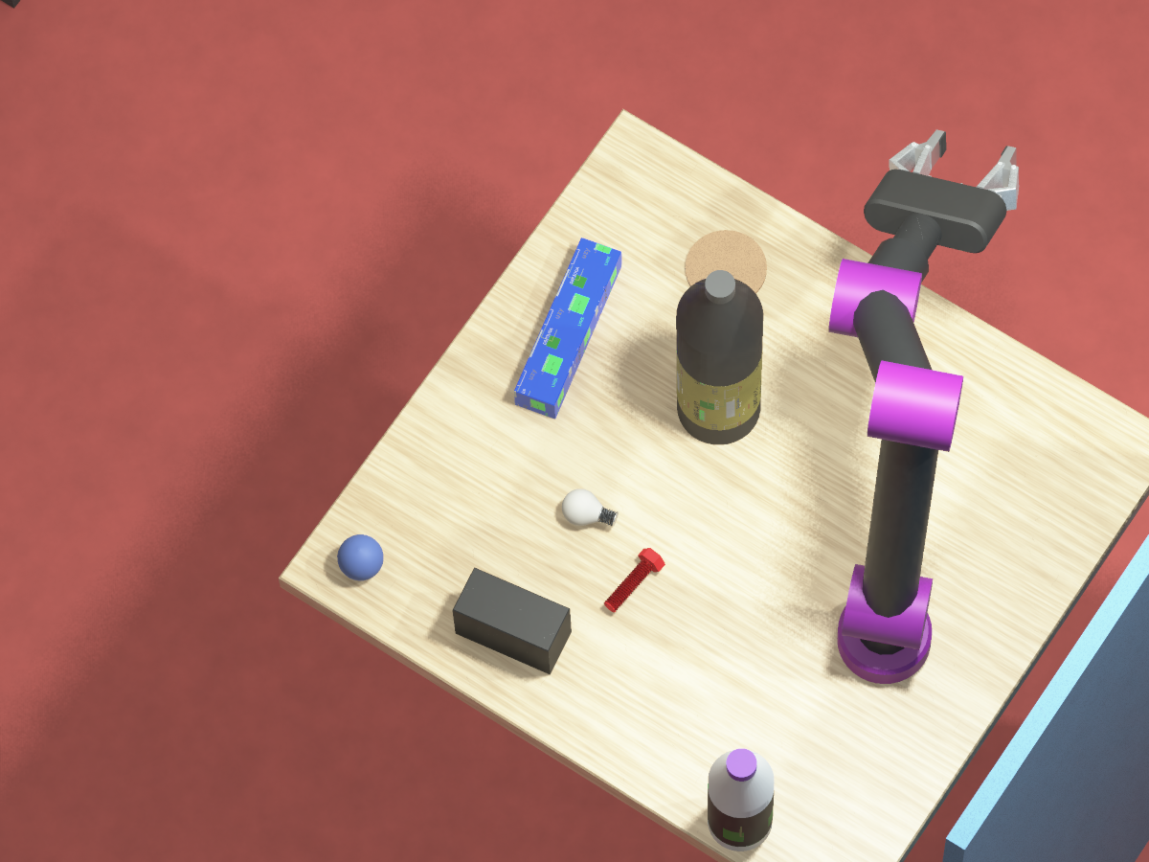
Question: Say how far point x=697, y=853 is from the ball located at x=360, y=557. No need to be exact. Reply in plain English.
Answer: approx 1.0 m

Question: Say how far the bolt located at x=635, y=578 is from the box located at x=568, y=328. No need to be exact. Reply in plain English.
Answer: approx 0.3 m

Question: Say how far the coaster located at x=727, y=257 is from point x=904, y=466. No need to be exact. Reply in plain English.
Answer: approx 0.6 m

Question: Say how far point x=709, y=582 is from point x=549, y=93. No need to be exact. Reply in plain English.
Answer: approx 1.3 m

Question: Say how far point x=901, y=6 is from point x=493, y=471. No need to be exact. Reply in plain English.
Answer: approx 1.4 m

